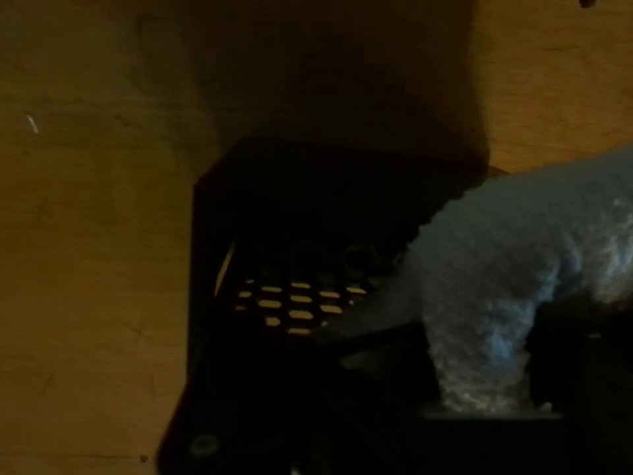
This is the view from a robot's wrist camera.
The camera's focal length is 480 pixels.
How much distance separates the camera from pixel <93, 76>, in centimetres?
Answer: 24.7
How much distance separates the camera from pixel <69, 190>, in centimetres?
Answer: 26.5
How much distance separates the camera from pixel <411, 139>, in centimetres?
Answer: 25.5
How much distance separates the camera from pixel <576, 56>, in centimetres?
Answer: 24.1
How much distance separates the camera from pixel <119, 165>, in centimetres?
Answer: 26.1
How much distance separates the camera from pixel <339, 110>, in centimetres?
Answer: 25.1
